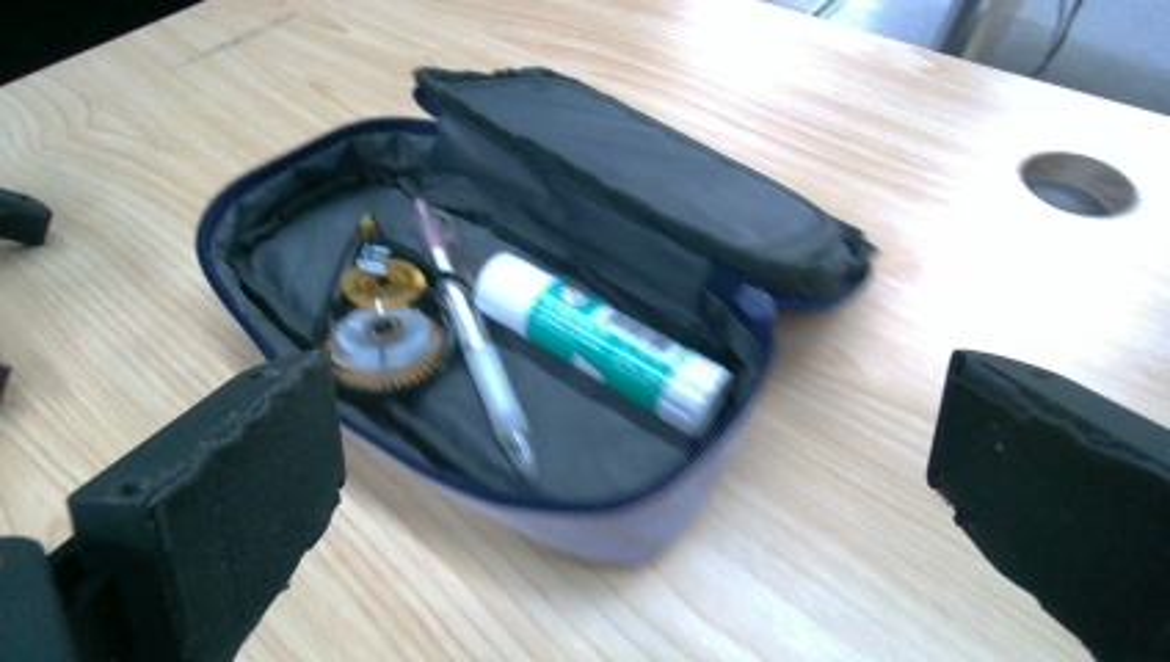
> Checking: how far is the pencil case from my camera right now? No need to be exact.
Roughly 24cm.
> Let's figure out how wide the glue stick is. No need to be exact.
I'd estimate 2cm.
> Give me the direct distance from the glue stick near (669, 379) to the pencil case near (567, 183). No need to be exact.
Estimated: 9cm.
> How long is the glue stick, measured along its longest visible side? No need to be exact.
10cm.
